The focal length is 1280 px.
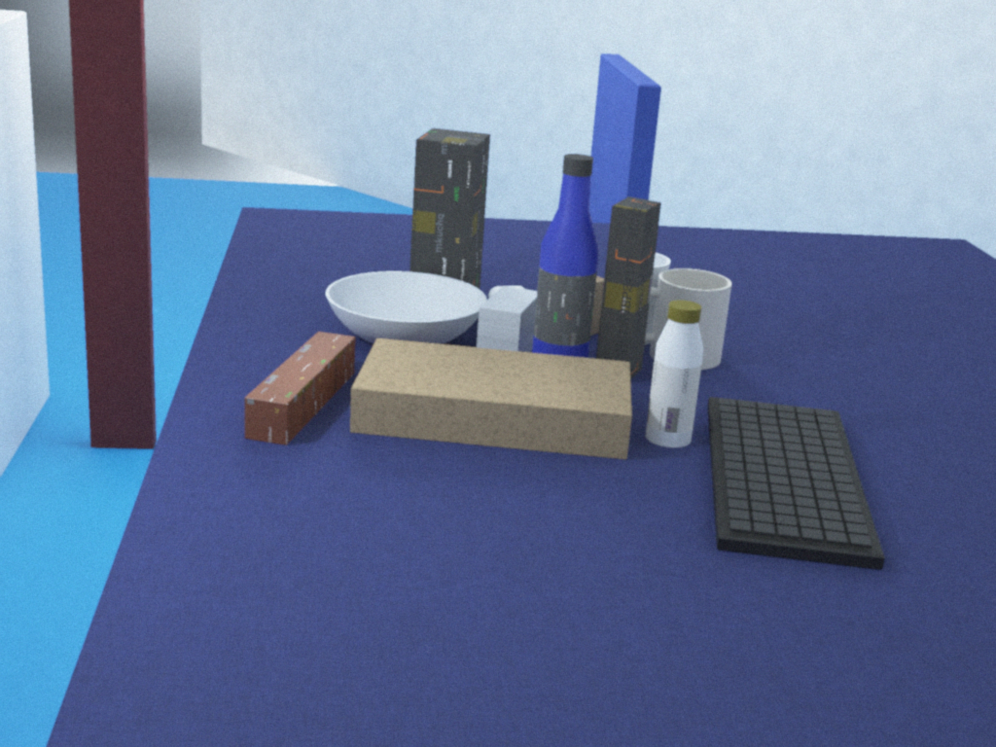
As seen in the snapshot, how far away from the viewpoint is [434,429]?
117.6 cm

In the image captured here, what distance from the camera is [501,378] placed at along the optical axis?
121.5 centimetres

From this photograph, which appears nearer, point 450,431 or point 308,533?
point 308,533

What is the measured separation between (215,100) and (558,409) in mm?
5497

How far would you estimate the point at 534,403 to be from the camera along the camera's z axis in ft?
3.823

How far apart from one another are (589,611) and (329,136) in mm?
5083

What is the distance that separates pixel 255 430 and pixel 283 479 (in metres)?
0.082

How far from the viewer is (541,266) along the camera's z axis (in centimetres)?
132.0

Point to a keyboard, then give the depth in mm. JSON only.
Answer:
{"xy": [788, 485], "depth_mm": 1108}

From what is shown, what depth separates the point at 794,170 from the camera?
426.9 cm

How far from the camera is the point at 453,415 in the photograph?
46.06 inches

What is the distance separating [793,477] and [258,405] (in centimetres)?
47.6

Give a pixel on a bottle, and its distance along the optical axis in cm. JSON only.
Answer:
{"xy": [568, 267], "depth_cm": 129.8}

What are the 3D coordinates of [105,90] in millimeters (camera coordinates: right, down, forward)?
(-860, -619, 2809)

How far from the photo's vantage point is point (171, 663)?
83.0 centimetres

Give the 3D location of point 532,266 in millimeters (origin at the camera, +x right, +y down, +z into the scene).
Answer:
(47, -144, 1729)

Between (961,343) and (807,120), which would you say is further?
(807,120)

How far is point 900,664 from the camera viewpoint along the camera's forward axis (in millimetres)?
888

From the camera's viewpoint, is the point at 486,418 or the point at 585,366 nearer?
the point at 486,418
